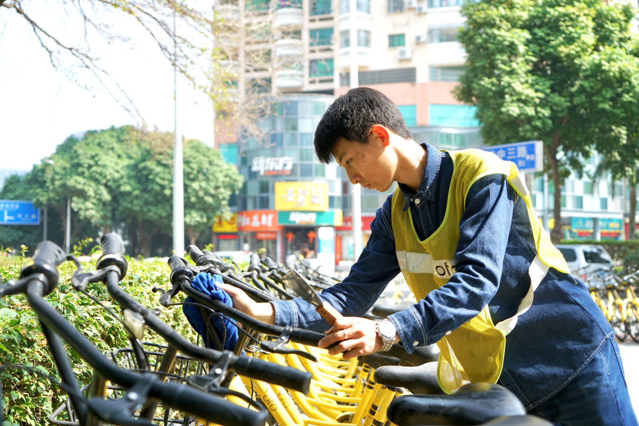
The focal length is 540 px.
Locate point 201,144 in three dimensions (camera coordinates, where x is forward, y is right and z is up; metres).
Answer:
(32.03, -7.03, 4.10)

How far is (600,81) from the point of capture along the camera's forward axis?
14.3 meters

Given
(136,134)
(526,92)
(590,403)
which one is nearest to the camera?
(590,403)

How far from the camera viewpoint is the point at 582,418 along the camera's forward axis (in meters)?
1.51

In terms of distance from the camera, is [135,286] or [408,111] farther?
[408,111]

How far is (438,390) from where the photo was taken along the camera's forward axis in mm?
1918

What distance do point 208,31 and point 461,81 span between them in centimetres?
1104

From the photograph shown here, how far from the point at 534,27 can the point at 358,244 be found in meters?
8.51

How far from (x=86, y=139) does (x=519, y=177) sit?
34021mm

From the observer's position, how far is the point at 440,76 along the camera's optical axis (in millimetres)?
33375

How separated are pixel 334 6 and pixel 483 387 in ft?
123

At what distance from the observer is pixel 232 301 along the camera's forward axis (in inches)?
63.3

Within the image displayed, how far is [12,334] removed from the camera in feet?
5.64

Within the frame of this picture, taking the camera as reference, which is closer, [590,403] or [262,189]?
[590,403]

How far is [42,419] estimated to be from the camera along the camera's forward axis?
196 cm

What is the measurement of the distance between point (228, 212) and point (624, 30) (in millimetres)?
23160

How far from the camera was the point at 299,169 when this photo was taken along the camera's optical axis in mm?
32344

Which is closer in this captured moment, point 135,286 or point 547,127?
point 135,286

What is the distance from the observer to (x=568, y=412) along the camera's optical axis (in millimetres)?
1532

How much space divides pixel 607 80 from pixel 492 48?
307 centimetres

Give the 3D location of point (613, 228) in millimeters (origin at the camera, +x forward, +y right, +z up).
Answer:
(37375, 20473, -1058)

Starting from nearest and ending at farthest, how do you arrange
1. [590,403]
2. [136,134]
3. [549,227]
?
[590,403] < [136,134] < [549,227]

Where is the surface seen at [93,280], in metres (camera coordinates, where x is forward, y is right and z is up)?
(1.13, -0.48, -0.14)
